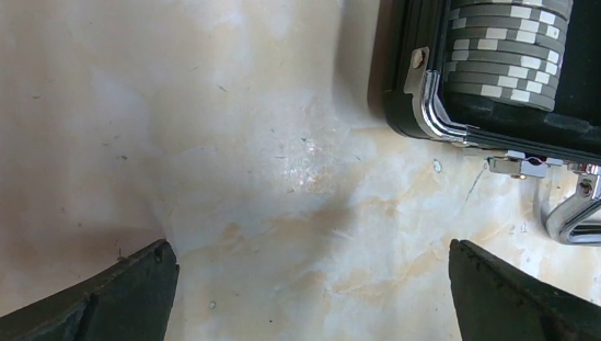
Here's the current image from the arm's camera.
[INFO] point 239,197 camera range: 0.16m
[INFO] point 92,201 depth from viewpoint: 0.14m
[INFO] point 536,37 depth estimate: 0.14m
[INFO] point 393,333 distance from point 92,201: 0.13m
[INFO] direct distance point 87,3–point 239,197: 0.07m
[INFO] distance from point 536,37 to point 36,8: 0.14m
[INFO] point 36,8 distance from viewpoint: 0.13m
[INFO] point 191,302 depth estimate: 0.16m
